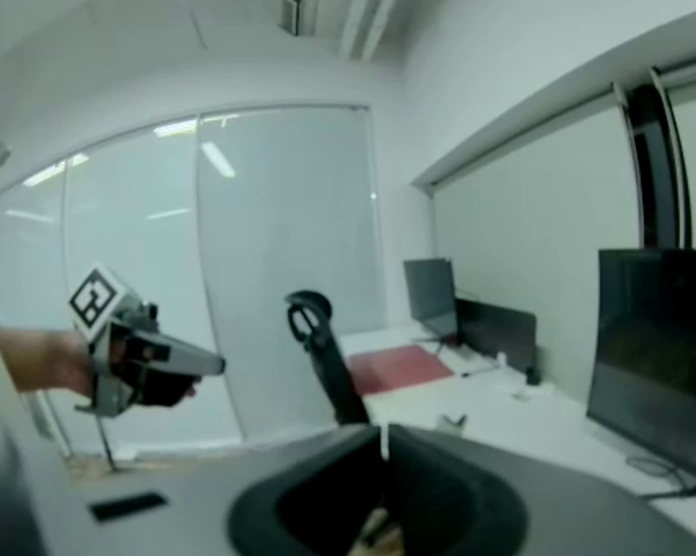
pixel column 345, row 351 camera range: 1.3 m
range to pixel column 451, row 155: 1.2 m
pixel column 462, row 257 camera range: 1.4 m
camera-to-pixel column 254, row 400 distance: 1.6 m
